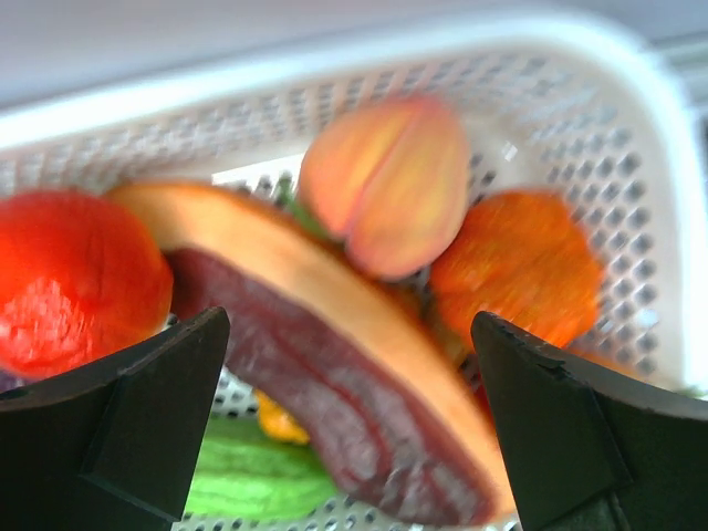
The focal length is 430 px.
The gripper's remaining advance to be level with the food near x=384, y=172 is 5.2 cm.
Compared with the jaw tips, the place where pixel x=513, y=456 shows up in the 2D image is lower.
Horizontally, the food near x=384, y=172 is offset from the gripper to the right.
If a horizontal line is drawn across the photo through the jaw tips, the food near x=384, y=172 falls above it.
